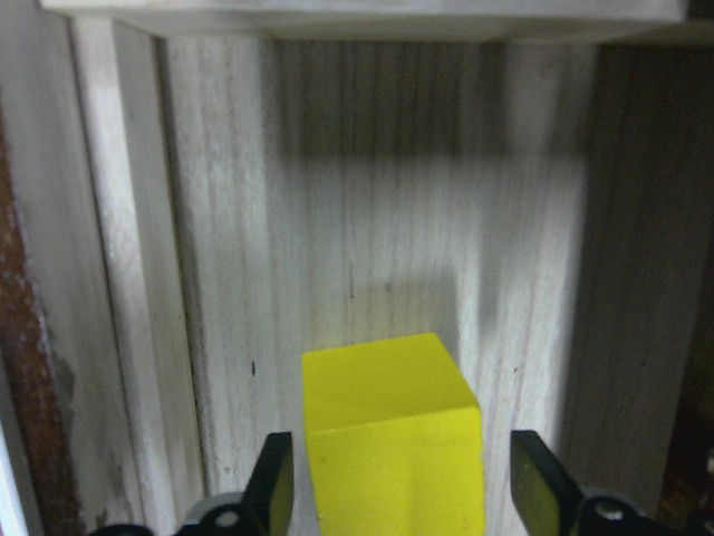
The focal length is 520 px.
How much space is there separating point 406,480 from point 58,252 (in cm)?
11.4

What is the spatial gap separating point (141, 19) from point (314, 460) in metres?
0.125

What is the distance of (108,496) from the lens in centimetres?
14.0

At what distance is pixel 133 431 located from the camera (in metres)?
0.154

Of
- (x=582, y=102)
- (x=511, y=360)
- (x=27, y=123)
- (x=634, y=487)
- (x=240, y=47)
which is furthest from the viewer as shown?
(x=634, y=487)

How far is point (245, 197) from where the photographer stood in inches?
6.87

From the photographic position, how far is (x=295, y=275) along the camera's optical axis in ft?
0.614

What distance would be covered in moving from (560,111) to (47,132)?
155 mm

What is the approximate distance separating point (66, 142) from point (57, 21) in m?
0.026

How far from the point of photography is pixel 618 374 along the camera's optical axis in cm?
22.6

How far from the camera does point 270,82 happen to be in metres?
0.163

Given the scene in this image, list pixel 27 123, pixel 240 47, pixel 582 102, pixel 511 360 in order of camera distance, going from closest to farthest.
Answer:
pixel 27 123 → pixel 240 47 → pixel 582 102 → pixel 511 360

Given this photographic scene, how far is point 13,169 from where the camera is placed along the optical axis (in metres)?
0.099

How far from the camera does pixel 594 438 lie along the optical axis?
237 mm

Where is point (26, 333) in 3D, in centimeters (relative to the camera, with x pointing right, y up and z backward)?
(-7.1, -1.4, -10.9)

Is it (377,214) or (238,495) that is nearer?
(238,495)

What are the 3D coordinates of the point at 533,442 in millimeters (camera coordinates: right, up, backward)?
(45, -48, -141)

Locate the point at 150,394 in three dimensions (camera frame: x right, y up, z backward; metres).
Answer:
(-0.064, -0.038, -0.154)

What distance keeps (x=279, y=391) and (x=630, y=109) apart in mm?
165

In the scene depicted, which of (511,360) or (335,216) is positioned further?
(511,360)

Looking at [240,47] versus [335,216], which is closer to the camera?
[240,47]

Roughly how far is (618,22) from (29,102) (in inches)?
5.39

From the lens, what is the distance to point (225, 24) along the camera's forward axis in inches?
5.20
